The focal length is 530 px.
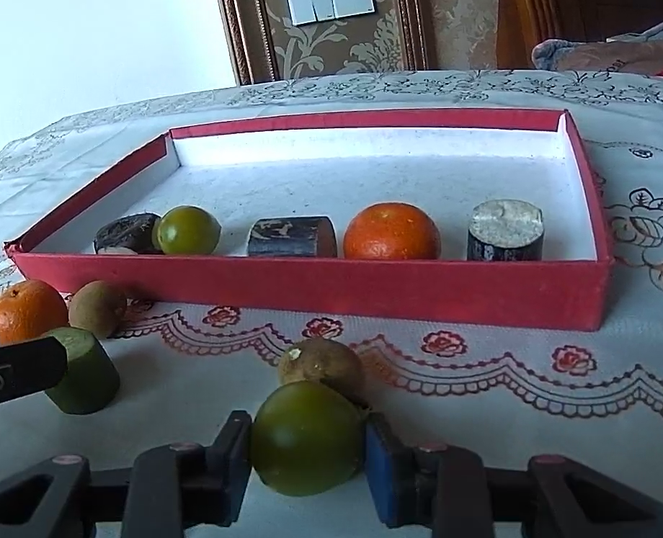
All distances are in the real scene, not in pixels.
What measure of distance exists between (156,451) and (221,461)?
0.59 inches

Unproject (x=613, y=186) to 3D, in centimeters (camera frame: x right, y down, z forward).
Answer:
(18.0, -5.4, 30.6)

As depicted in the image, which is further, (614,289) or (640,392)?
(614,289)

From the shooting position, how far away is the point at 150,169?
0.41 meters

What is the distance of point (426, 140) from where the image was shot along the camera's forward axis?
1.205ft

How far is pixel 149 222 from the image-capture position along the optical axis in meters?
0.30

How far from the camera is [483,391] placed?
0.607ft

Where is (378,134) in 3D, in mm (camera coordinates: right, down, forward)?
(34, -97, 378)

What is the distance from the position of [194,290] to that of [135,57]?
858mm

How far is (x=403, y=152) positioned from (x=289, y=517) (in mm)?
283

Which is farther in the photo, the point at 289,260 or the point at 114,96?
the point at 114,96

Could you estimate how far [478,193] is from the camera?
1.024 feet

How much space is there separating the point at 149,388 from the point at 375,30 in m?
1.00

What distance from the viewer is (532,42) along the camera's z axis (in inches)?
42.68

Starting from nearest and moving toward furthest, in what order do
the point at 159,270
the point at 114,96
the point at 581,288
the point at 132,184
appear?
the point at 581,288 → the point at 159,270 → the point at 132,184 → the point at 114,96

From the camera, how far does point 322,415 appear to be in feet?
0.43

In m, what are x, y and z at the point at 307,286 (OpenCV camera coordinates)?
(-0.010, 0.007, 0.229)

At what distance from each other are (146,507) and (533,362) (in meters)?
0.16

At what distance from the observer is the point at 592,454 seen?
0.499 feet

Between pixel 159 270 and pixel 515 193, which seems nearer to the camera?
pixel 159 270

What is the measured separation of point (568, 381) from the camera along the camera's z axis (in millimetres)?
181

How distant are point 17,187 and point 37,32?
0.54 m

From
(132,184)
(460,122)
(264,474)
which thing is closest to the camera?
(264,474)
